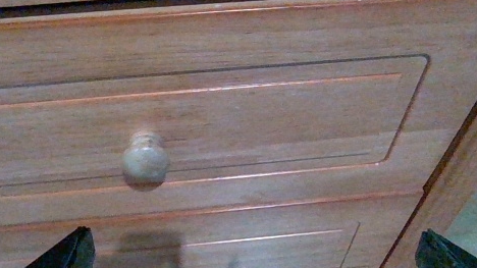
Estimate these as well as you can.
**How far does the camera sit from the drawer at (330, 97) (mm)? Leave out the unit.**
206

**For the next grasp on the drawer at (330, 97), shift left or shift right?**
right

